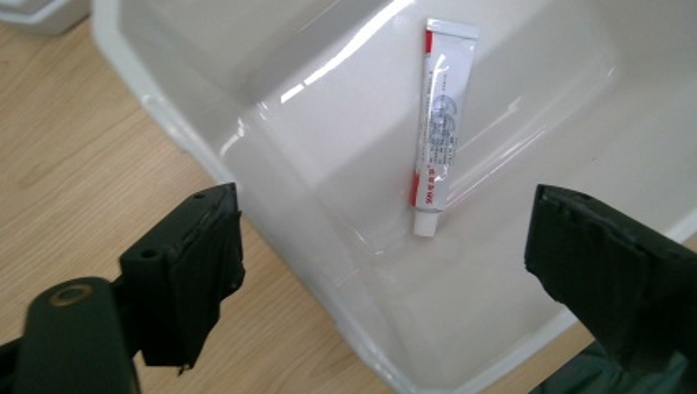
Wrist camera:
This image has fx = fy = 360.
Tell me the distance from the camera to point [599, 56]. Report lengths in centimeters. A rough figure will do. approx. 24 cm
Depth estimate for point [265, 288], please. Report lengths in centimeters. A rough figure will do. approx. 25 cm
I want to know how far point [551, 174] is from the camera. Report lengths in centimeters. A rough figure will do. approx. 24 cm
For this image, is the camera closer to point [45, 169] or not, when compared with point [198, 215]? True or false? false
What's the camera depth reading for point [32, 179] in centimeters? A rough figure will do. approx. 22 cm
